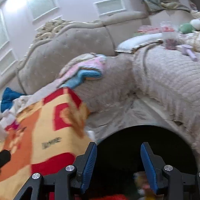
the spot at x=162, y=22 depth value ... 0.78 m.
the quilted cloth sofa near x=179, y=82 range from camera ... 0.53 m.
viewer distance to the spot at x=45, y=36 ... 1.48 m.
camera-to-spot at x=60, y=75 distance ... 1.18 m.
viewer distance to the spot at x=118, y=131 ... 0.23 m.
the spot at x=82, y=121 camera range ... 0.54 m.
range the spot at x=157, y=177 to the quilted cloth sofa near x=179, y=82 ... 0.63 m.
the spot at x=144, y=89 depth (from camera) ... 1.02 m.
